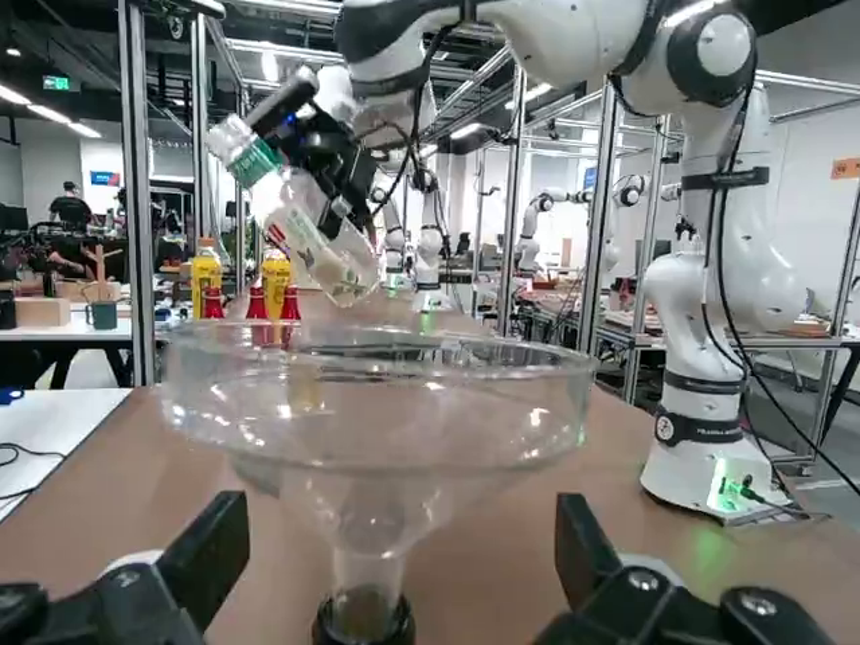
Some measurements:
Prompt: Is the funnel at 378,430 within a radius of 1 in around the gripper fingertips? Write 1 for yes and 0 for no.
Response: 0

